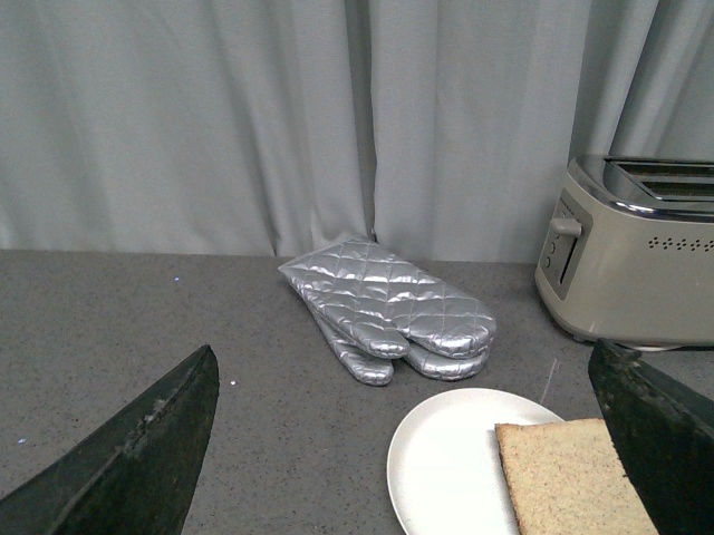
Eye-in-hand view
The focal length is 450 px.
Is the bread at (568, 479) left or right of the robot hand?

Right.

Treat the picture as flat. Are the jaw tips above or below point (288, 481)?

Above.

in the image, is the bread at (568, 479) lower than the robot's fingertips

Yes.

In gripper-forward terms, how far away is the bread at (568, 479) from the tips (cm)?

15.2 centimetres.

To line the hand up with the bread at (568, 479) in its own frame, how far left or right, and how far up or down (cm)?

16.5 centimetres to the right / 26.3 centimetres down.

